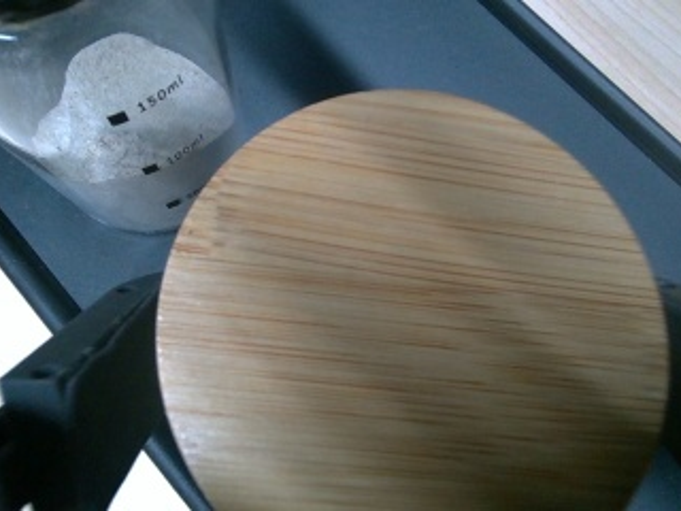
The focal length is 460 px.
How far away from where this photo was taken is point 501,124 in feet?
0.226

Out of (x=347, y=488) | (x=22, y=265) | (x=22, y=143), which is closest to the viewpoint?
(x=347, y=488)

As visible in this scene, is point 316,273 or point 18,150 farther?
point 18,150

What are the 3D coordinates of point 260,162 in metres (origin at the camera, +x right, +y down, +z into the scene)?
(-0.011, -0.013, 0.064)

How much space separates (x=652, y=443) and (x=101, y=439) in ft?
0.241

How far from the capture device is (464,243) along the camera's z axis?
6.4cm

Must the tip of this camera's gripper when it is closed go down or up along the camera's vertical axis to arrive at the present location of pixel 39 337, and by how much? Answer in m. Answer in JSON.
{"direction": "down", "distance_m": 0.020}

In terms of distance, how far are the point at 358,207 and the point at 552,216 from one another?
0.028 m

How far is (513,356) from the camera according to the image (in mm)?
60

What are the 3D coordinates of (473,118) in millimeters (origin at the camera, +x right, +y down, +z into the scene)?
(20, -20, 69)

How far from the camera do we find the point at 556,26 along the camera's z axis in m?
0.197

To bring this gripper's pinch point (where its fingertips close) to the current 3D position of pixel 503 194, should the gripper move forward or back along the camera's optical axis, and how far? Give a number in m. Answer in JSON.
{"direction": "back", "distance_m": 0.046}

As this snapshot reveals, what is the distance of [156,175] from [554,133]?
0.140 meters

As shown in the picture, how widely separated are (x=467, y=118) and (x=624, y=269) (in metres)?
0.031

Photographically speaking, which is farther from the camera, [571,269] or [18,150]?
[18,150]

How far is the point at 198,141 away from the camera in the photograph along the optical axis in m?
0.113

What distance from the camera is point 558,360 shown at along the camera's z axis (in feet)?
0.199

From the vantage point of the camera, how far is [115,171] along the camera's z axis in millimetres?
106

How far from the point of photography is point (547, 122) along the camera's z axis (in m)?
0.173

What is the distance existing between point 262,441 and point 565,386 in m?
0.039

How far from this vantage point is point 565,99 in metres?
0.175

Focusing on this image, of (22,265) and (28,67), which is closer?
(28,67)

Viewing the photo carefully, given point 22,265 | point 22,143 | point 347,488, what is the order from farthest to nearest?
point 22,265 > point 22,143 > point 347,488

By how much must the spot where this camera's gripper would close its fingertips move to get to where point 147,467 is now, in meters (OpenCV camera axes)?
(-0.066, 0.056, 0.023)

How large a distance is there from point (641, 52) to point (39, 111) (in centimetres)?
22.6

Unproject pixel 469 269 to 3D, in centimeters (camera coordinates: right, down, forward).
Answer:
(1.7, 0.2, 6.3)

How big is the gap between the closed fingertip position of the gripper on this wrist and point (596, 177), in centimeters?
10.7
